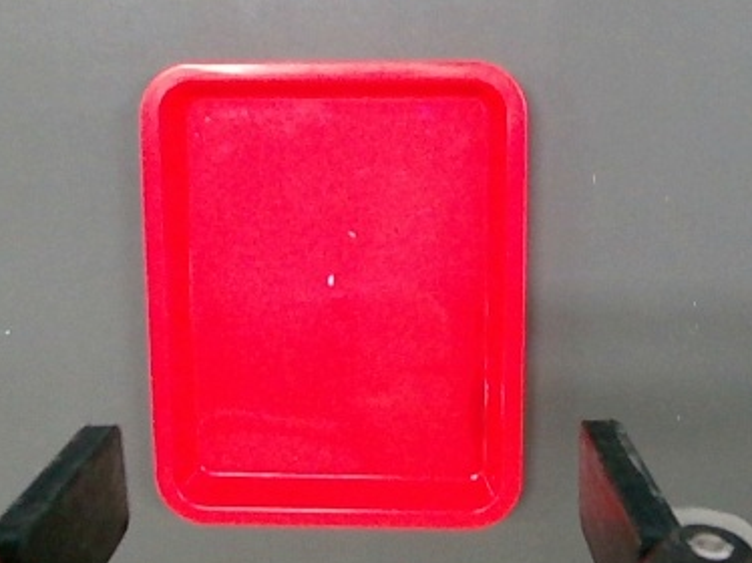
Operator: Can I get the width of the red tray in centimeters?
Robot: 26.8cm
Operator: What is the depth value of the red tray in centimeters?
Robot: 56.1cm
